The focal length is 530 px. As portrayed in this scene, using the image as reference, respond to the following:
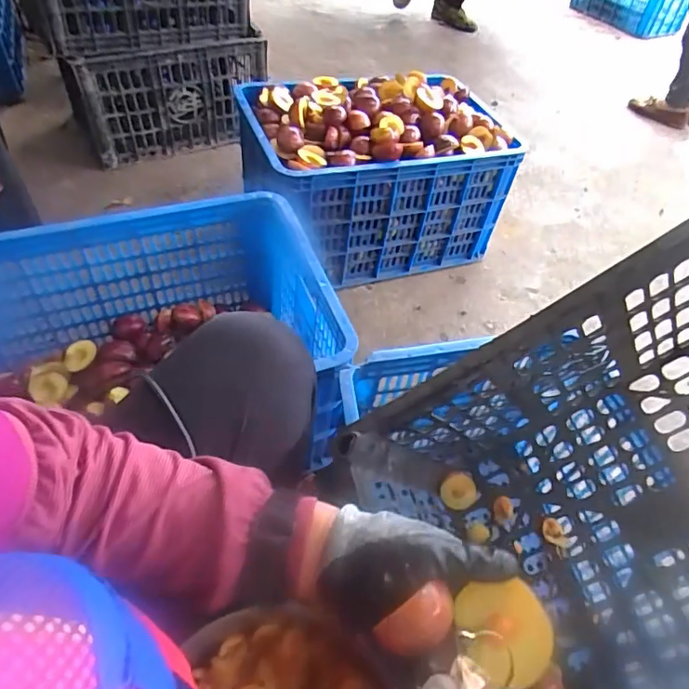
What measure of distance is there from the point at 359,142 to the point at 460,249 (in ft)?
0.995

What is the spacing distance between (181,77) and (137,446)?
4.015 feet

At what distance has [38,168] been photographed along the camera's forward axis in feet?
4.199

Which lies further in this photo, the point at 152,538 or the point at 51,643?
the point at 152,538

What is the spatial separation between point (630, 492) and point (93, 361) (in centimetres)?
81.0

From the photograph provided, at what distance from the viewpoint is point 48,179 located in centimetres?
125.7

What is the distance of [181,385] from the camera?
522 mm

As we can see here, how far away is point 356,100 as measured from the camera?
996mm

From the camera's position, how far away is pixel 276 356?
1.702 ft

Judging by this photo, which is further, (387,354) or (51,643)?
(387,354)

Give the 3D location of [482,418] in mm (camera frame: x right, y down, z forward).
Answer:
(166, 85, 631)

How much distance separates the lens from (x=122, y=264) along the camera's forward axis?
2.793ft

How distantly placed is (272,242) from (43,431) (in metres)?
0.577

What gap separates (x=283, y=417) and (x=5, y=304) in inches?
21.36

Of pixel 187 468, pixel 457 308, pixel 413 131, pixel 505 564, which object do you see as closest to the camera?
pixel 505 564

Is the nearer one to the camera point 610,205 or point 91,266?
point 91,266

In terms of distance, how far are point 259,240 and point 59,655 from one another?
2.294 ft

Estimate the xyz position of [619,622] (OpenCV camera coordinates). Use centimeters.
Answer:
(30.6, 30.4, 59.8)

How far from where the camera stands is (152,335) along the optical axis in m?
0.939

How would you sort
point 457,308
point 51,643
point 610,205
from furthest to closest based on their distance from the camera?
point 610,205, point 457,308, point 51,643

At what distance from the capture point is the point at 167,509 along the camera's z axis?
367 millimetres

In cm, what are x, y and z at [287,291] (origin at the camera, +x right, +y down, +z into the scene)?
(-9.5, -9.6, 90.4)

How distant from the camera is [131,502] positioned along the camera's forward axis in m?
0.354
